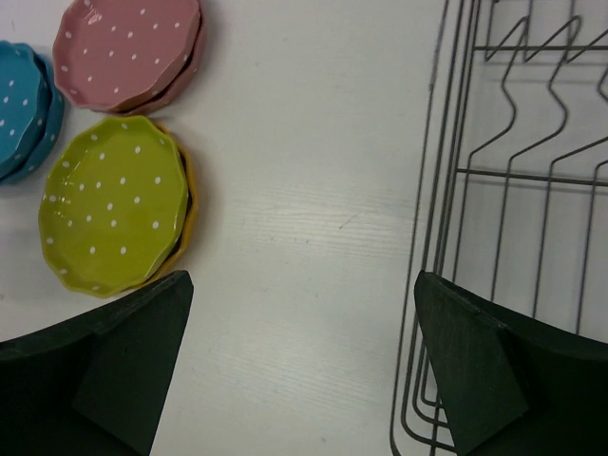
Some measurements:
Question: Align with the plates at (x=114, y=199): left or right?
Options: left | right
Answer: left

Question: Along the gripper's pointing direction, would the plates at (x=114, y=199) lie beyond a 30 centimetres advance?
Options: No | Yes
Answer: No

